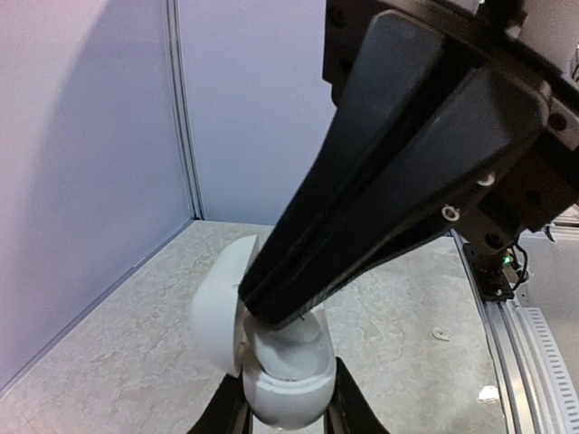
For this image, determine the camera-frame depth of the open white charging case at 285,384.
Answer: About 62 millimeters
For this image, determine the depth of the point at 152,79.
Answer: About 697 millimeters
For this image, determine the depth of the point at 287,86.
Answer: About 719 millimeters
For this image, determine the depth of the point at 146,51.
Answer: About 654 millimeters
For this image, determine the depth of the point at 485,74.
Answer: About 50 millimeters
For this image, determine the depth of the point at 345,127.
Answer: About 61 millimeters
